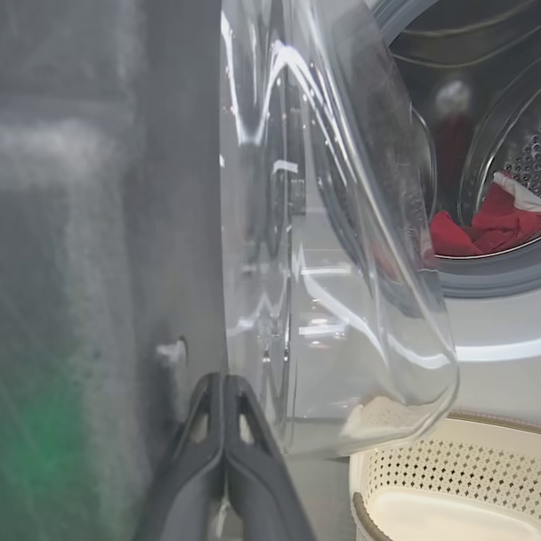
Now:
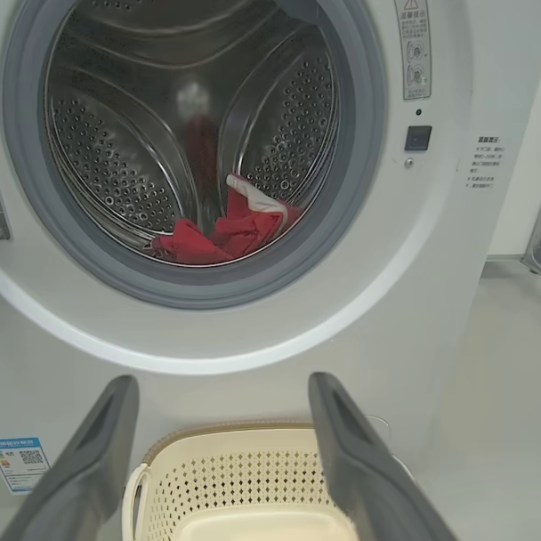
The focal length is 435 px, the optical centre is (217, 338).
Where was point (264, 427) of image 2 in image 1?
[482, 422]
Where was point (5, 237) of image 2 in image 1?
[293, 211]
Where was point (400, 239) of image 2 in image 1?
out of view
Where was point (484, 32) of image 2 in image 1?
out of view
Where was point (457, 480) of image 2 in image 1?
out of view
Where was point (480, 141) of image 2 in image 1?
out of view
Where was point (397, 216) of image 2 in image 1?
out of view
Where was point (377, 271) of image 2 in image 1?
out of view
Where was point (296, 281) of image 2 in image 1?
out of view
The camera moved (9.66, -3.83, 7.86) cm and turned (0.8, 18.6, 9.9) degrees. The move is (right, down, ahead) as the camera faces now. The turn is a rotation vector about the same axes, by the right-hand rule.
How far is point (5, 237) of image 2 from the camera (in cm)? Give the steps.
In image 1: (293, 211)
Lens distortion: small
With the camera's turn undone = (293, 211) rotated by (-0.8, -18.6, -9.9) degrees = (129, 218)
Shift in x = 129 − 5 = 124 px
Pixels from centre = 129 − 217 = -88 px
Depth = (focal length × move right − pixels from centre × move ahead) ÷ shift = (435 × 9.66 − (-88) × 7.86) ÷ 124 = (4202.1 − (-691.68)) ÷ 124 = 4893.78 ÷ 124 = 39.5 cm
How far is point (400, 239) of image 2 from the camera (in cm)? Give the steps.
In image 1: out of view, so can't triangulate
Depth ≈ 41.1 cm
